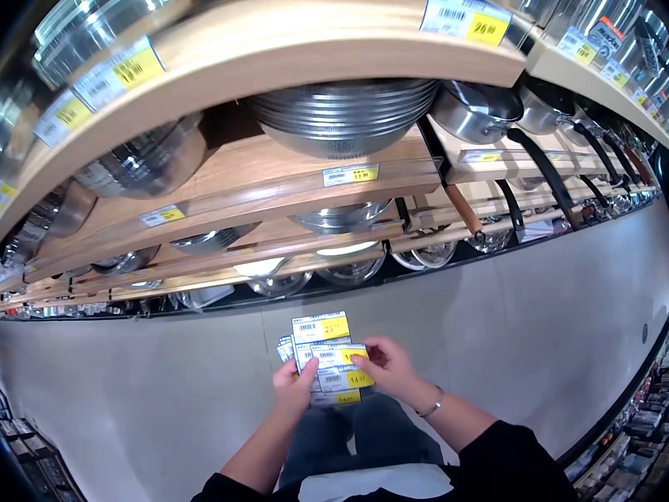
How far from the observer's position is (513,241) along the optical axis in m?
1.15

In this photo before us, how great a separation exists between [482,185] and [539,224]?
748 mm

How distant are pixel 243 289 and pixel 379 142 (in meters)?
0.87

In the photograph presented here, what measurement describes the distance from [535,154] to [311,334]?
0.40 m

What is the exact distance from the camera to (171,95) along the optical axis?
0.13m

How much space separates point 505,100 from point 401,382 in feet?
1.63

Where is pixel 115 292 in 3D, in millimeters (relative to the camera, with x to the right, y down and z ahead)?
(-880, 171, 744)

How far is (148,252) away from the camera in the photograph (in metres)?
0.55

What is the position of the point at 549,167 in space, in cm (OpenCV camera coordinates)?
(27.4, -10.7, 23.0)

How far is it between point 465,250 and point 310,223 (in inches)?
36.29

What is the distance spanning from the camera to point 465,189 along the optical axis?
24.04 inches

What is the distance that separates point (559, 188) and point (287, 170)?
1.263 ft

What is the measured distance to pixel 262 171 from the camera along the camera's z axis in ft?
1.22

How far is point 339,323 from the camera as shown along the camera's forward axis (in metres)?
0.35

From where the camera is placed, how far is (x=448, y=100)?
12.79 inches

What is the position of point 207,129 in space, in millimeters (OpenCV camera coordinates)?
(-216, -203, 363)

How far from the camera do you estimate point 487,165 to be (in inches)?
13.96

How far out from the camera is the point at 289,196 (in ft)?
1.18
